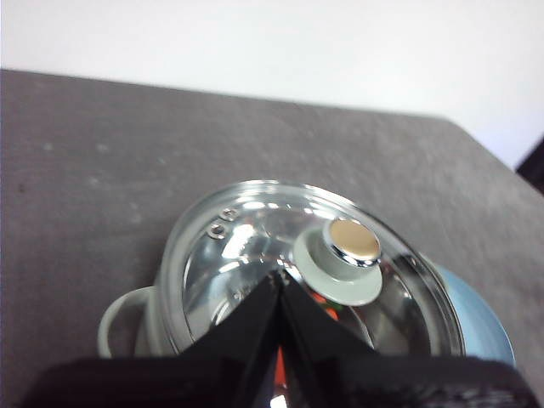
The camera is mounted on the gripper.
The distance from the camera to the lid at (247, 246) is 36 centimeters.
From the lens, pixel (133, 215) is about 48 centimeters away.
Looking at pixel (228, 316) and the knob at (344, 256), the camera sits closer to pixel (228, 316).
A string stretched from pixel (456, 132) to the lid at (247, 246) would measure 92 centimeters.
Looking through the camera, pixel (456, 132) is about 107 centimeters away.
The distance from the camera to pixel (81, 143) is 54 centimeters.
